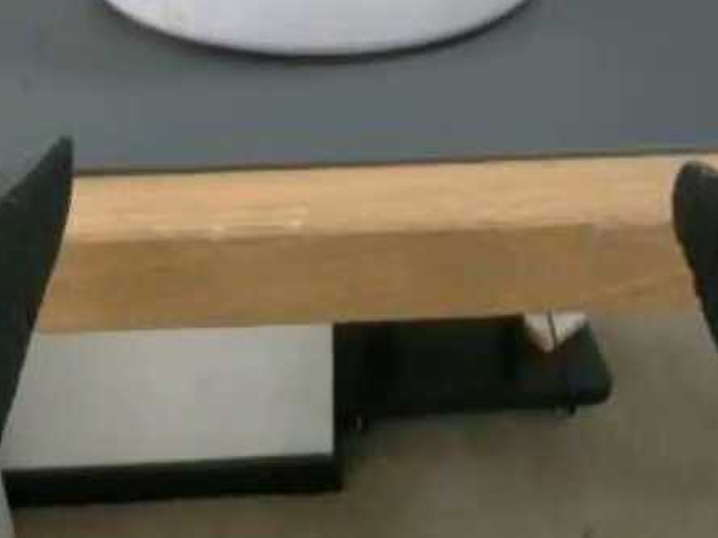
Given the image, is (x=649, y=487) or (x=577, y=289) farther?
(x=649, y=487)

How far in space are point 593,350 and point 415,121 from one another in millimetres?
1133

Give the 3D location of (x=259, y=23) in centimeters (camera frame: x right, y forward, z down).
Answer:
(-3.1, 24.0, -5.8)

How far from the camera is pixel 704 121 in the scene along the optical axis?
0.765ft

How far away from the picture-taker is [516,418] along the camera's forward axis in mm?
1237

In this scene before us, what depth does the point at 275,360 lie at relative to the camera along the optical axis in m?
1.048

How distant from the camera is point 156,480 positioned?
110.3 centimetres

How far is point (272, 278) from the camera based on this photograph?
0.200 m

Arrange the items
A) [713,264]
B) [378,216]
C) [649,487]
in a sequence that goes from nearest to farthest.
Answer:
[713,264], [378,216], [649,487]

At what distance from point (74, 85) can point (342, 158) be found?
8.9 cm

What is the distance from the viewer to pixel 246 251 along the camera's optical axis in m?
0.196

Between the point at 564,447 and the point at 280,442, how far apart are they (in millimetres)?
428

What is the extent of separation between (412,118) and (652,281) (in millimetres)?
73

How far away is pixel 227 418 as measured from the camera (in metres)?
1.078

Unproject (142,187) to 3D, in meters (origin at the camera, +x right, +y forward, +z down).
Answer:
(-0.058, 0.204, -0.017)

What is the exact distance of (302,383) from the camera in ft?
3.501

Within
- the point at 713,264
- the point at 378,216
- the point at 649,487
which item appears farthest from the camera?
the point at 649,487

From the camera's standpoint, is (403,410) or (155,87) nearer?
(155,87)

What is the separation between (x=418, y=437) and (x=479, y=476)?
10.0 centimetres

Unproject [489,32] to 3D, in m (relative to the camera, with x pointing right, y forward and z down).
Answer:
(0.044, 0.270, -0.062)

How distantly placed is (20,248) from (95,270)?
0.299 ft

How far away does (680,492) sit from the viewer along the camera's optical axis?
115.5cm

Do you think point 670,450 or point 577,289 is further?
point 670,450
